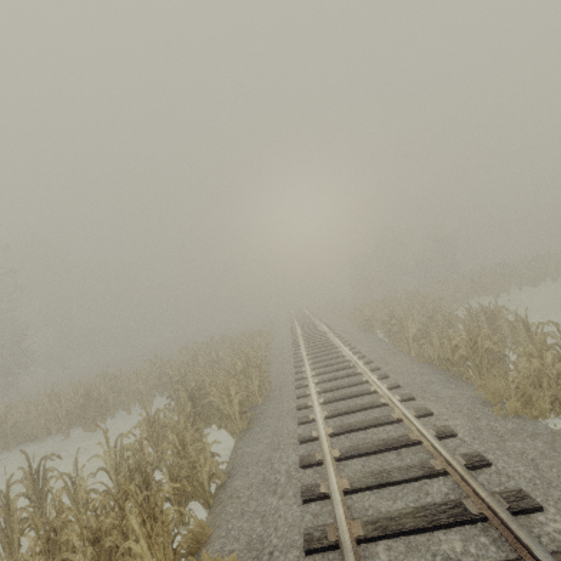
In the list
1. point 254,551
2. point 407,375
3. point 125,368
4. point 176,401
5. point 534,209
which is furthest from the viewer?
point 534,209

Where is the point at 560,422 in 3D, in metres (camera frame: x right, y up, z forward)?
(5.06, -2.56, 9.67)

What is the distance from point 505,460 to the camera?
22.2 ft

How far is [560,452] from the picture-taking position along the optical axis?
22.8 ft

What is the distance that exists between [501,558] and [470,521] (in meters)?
0.63

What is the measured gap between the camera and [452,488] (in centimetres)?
625

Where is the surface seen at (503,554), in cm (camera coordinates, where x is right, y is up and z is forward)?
(197, -248, 484)

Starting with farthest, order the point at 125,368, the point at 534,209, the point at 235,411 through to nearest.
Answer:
the point at 534,209, the point at 125,368, the point at 235,411

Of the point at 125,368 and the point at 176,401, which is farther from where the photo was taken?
the point at 125,368

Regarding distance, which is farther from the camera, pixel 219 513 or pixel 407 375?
pixel 407 375

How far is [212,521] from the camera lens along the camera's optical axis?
7448mm

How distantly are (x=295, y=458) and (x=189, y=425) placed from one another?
416 cm

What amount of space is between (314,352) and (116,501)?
13855 millimetres

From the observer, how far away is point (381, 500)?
6.33 meters

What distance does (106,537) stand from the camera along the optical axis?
6.59 m

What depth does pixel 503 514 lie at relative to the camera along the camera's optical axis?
5030mm

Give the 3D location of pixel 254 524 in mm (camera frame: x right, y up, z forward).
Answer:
(-435, -3324, 6713)

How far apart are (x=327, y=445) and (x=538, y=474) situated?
2907 mm

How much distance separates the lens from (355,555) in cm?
510
